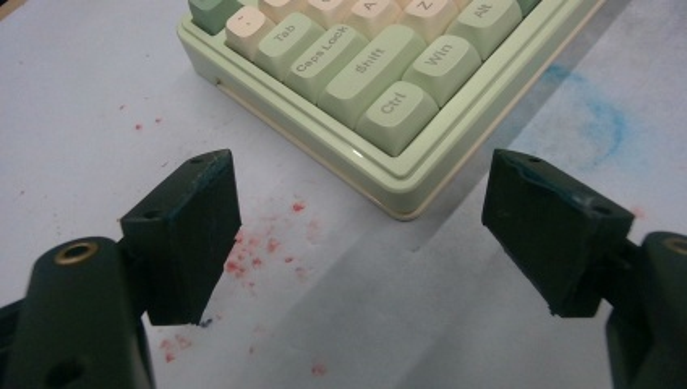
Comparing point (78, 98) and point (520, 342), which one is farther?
point (78, 98)

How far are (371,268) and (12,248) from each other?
6.97 inches

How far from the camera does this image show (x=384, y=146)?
0.112 m

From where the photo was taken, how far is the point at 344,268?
122 millimetres

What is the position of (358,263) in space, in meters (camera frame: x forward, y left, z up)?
(0.122, -0.005, -0.024)

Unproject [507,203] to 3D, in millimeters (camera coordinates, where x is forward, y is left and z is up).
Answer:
(93, -43, -2)

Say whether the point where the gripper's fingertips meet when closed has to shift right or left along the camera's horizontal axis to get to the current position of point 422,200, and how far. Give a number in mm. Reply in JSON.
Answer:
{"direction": "right", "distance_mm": 22}

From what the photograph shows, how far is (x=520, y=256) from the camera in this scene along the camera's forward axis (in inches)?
3.51

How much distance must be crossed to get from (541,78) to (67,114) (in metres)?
0.251

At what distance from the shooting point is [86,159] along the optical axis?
184 millimetres

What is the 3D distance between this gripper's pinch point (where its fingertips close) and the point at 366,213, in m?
0.025

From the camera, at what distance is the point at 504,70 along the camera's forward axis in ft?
0.383

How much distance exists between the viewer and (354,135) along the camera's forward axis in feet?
0.385

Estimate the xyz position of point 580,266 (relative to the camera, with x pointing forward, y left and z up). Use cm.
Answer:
(7.2, -4.9, -1.5)

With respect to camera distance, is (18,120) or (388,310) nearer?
(388,310)

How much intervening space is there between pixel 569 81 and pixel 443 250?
81 mm

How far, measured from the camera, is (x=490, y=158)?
126mm

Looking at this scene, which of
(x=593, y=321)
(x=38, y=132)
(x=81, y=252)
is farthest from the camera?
(x=38, y=132)

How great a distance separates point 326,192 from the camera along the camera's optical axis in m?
0.138

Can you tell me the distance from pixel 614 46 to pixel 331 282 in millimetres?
138

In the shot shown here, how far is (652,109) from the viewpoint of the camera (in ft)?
0.388

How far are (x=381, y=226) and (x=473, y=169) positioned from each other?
0.039 meters

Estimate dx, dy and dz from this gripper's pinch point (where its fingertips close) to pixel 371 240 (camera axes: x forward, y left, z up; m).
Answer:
(0.017, -0.005, -0.021)

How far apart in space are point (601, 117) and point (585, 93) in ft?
0.038

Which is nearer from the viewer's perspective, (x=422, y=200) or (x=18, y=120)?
(x=422, y=200)

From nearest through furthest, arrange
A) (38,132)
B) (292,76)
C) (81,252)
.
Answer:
(81,252) < (292,76) < (38,132)

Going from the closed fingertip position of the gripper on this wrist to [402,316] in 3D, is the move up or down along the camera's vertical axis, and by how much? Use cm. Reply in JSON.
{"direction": "down", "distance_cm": 4.3}
